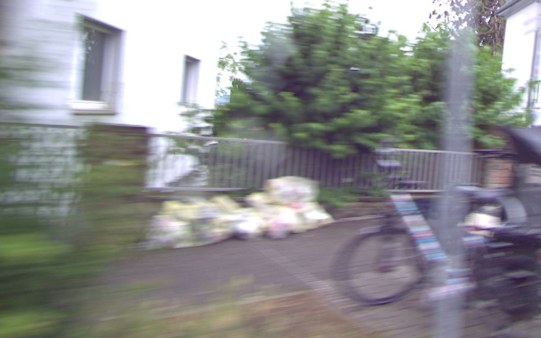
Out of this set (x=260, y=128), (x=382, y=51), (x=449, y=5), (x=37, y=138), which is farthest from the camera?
(x=260, y=128)

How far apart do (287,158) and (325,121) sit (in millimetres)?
699

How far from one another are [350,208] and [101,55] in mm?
5209

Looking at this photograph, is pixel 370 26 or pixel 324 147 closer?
pixel 324 147

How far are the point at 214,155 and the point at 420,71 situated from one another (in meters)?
3.53

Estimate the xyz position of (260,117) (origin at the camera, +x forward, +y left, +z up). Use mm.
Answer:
(6983, 111, 655)

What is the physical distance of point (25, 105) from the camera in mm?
2140

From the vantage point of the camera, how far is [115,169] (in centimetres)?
257

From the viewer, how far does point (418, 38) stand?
27.4ft

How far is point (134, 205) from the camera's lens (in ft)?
19.1

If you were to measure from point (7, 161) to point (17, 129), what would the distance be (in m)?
0.16

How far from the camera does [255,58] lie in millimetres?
7254

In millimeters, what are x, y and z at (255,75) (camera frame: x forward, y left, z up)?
(6995, 189, 1194)

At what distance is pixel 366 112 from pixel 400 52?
5.46 feet

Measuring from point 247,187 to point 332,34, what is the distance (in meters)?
2.44

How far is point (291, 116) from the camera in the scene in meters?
6.83

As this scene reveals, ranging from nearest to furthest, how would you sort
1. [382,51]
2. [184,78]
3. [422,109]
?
[382,51] < [422,109] < [184,78]

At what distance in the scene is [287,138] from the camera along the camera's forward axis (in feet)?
22.0

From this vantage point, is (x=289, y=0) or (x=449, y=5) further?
(x=289, y=0)

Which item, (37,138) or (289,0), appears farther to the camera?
(289,0)

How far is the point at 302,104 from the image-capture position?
6.74 m

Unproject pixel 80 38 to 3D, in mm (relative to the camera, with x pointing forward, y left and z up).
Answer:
(9029, 3095, 2081)

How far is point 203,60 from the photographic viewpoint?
14998 mm
